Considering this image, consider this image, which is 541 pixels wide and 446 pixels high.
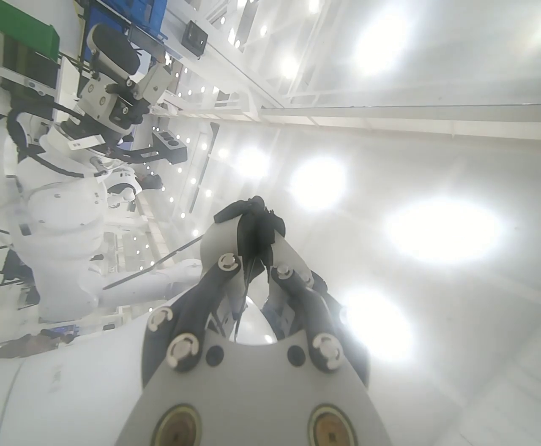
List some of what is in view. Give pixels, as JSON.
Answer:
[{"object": "thin black zip tie", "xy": [168, 256]}]

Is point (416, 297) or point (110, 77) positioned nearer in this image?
point (110, 77)

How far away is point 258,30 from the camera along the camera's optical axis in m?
4.23

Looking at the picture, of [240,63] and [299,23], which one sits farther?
[299,23]

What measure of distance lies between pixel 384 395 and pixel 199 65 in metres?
4.61

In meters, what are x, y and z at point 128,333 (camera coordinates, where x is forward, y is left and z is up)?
(0.359, 0.250, -0.213)

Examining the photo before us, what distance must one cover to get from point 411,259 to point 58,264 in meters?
2.63

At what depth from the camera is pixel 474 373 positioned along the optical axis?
160.5 centimetres

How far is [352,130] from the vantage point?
2.55 meters

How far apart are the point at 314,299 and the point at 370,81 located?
3307 mm

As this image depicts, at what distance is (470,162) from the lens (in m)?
1.84

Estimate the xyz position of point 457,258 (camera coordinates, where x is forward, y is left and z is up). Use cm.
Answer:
(175.0, -182.9, -34.0)

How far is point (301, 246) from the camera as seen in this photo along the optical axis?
309.6cm

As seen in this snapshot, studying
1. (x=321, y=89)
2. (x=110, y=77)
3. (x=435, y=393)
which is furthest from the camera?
(x=321, y=89)

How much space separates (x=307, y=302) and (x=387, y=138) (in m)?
2.88

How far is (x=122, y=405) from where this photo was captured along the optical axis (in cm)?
27.8

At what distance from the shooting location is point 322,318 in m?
0.07

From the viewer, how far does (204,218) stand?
5.41 metres
